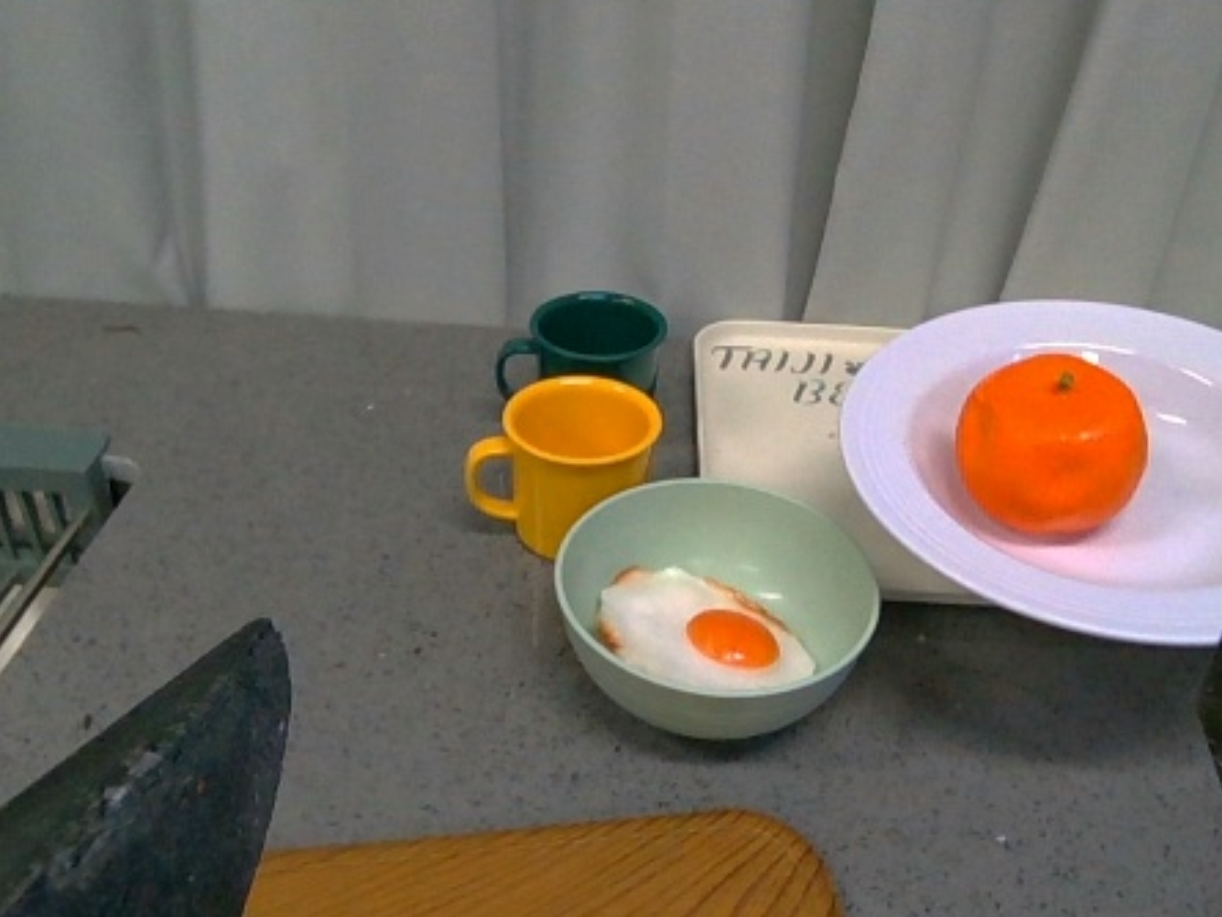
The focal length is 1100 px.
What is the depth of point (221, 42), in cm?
64.7
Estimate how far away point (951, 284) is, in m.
0.726
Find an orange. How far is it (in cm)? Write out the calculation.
Position in the image: (1050, 432)
Opposite edges: (957, 444), (1146, 444)
Size in the image = 1146 - 957 = 189 px
True size ≈ 7.2 cm
Depth = focal length × true size / size in the image = 1100 × 7.2 / 189 = 41.9 cm
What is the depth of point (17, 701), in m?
0.451
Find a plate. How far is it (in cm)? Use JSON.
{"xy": [1215, 547], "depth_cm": 42.0}
